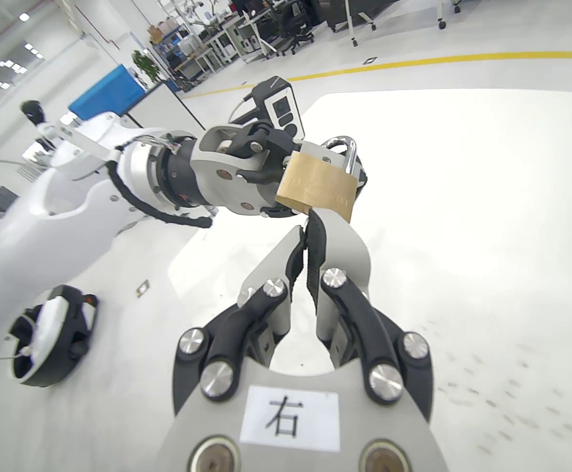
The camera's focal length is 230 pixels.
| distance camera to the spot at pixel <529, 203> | 0.221 m |
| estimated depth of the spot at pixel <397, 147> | 0.358 m |
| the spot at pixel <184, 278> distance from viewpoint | 0.481 m |
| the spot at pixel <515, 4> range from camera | 1.518 m |
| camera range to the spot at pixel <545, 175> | 0.224 m |
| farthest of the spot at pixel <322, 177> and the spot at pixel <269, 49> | the spot at pixel <269, 49> |
